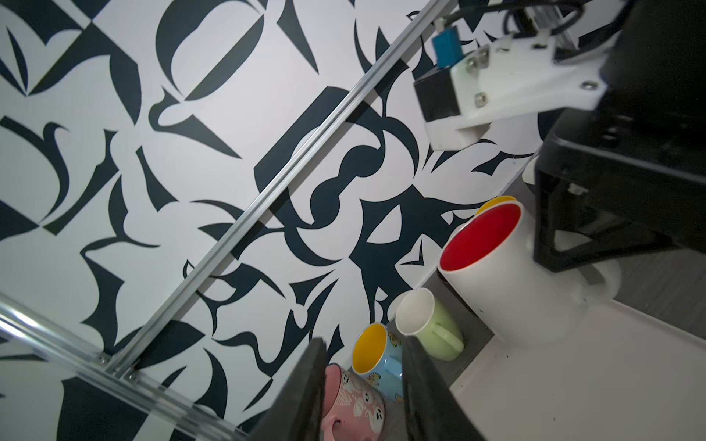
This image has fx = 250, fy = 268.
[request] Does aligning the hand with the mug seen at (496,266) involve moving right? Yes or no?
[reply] yes
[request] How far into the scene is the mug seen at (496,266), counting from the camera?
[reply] 0.168m
